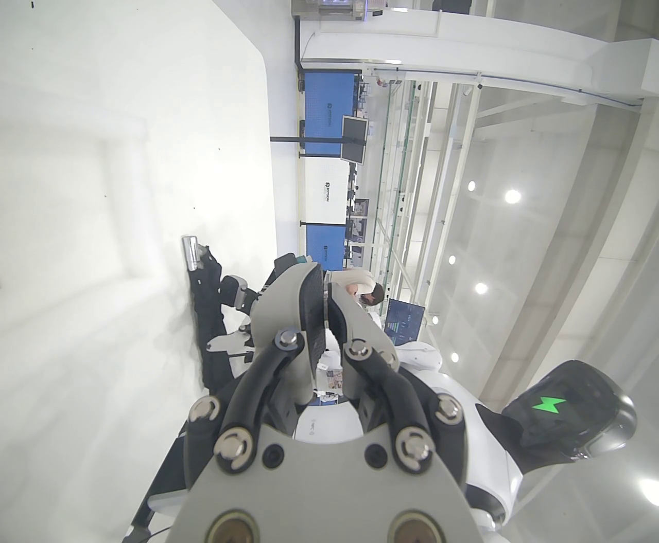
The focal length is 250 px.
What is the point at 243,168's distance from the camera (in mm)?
551

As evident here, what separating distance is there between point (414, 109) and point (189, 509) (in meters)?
5.71

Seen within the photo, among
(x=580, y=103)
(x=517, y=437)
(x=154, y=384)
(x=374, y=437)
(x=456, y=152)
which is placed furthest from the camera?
(x=456, y=152)

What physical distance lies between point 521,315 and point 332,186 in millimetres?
3681

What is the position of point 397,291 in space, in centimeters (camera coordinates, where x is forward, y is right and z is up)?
(567.0, 171.8, -28.6)

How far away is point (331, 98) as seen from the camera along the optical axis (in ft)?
13.32

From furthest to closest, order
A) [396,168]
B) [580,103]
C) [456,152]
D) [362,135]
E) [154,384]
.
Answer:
[396,168], [456,152], [580,103], [362,135], [154,384]

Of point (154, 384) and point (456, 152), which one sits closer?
point (154, 384)

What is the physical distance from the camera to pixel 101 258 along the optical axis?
226 millimetres

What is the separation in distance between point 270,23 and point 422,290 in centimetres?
497.4

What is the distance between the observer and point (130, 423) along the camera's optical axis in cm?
26.5

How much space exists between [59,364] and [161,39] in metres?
0.37

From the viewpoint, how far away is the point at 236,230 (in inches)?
20.98

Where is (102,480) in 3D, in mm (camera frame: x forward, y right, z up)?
(223, -222, -203)

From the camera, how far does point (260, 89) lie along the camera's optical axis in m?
0.62

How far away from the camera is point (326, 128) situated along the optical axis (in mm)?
4262

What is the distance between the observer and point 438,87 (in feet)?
13.86

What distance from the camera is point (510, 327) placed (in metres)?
3.69

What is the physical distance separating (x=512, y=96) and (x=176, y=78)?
17.260ft

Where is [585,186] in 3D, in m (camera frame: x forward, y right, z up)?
(3.065, 3.571, 1.271)

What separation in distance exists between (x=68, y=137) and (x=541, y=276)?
4.77 m

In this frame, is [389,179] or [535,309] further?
[389,179]

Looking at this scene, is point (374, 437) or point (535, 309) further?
point (535, 309)
